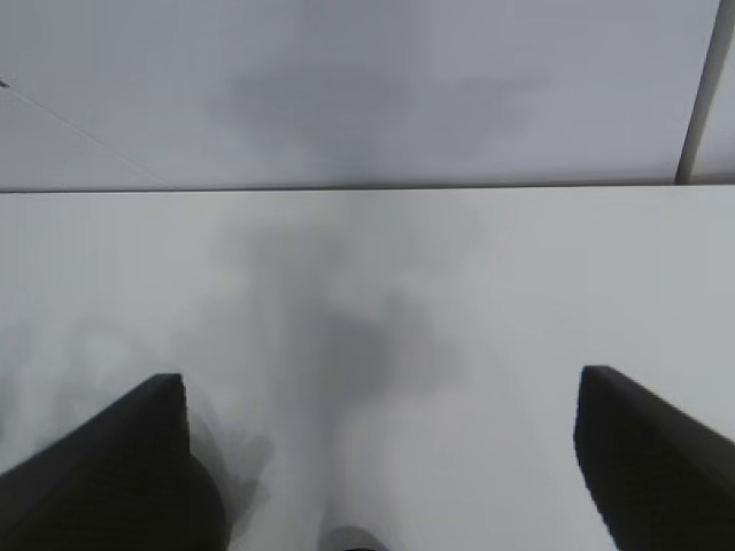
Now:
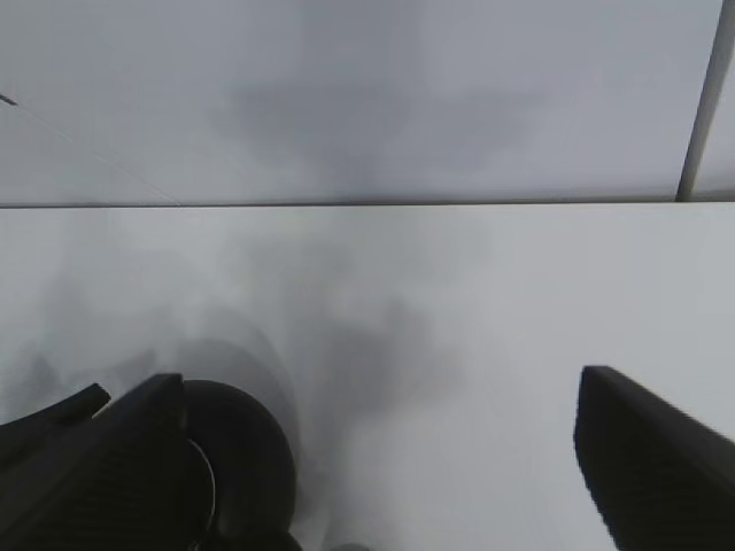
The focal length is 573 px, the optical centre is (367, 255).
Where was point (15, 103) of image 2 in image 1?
[8, 86]
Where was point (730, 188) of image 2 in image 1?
[730, 171]
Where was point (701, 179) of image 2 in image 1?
[700, 161]
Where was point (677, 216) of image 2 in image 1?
[675, 199]
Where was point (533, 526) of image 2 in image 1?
[529, 509]
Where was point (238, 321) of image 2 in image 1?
[234, 307]
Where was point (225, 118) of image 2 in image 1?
[219, 101]
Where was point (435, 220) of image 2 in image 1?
[432, 205]
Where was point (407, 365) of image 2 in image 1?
[404, 350]
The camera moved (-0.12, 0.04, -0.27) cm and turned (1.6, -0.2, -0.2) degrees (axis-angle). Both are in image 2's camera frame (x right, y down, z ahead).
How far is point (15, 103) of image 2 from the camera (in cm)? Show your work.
Same point in image 1: (8, 86)
Lens distortion: small
Corrected for the turn = (8, 86) rotated by (-1.6, 0.2, 0.2) degrees = (14, 102)
Parallax in x = 14 - 15 = -1 px, too small to triangulate
Depth ≈ 39.9 cm
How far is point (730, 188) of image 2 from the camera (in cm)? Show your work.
Same point in image 1: (730, 171)
Lens distortion: small
Corrected for the turn = (730, 171) rotated by (-1.6, 0.2, 0.2) degrees = (732, 188)
Parallax in x = 732 - 730 = 2 px, too small to triangulate
Depth ≈ 39.2 cm
